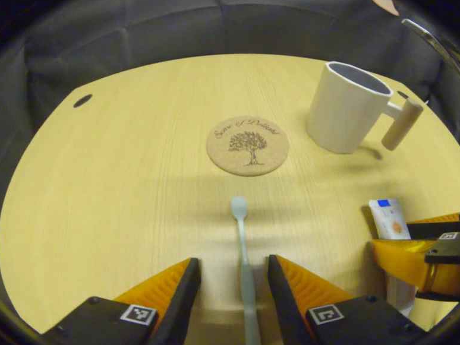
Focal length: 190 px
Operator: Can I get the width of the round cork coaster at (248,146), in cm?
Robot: 9.4 centimetres
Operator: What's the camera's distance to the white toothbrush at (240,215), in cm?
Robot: 16.7 centimetres
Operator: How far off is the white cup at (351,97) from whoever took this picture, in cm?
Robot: 14.1 centimetres
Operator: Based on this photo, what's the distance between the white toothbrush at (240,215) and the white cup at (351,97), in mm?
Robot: 172 millimetres
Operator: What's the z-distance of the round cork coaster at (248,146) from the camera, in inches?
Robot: 8.2 inches
